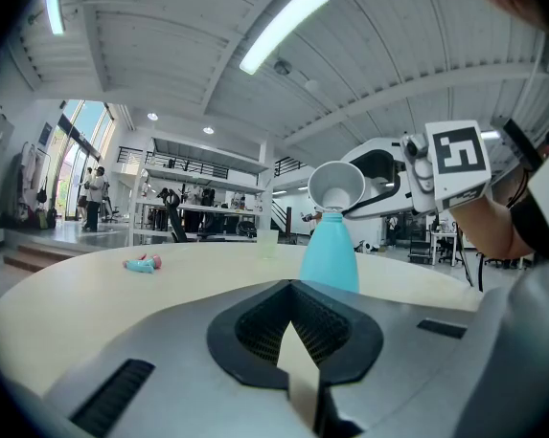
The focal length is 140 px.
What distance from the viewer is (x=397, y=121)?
184.8 cm

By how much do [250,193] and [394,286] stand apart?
2.884 m

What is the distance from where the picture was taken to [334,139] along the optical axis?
115.84 inches

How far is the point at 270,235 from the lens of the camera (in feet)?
1.646

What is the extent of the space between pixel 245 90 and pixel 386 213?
2.741 m

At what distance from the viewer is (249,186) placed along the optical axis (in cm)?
240.7

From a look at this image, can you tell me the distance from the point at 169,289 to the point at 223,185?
2331 millimetres

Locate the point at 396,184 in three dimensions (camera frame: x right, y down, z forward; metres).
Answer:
(0.160, -0.045, 0.150)

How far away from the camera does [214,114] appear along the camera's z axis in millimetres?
2311

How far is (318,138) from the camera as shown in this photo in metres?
3.019

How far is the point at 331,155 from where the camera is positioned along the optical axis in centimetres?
373.2

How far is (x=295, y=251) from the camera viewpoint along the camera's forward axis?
2.097 ft

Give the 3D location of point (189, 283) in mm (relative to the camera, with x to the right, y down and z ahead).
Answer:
(-164, 124, 248)

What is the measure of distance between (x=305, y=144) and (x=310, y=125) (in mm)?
877

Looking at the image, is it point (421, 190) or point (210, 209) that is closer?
point (421, 190)

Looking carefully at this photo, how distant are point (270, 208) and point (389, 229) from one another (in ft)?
19.949

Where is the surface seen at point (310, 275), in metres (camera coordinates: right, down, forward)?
(0.041, 0.066, 0.158)

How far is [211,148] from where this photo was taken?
195.4 centimetres

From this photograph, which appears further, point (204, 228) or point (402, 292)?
point (204, 228)

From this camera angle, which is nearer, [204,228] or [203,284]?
[203,284]

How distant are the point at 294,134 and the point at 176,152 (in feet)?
7.824

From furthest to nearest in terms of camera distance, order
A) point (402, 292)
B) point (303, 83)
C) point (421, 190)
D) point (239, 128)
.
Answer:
1. point (239, 128)
2. point (303, 83)
3. point (402, 292)
4. point (421, 190)

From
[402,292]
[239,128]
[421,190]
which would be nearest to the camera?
[421,190]
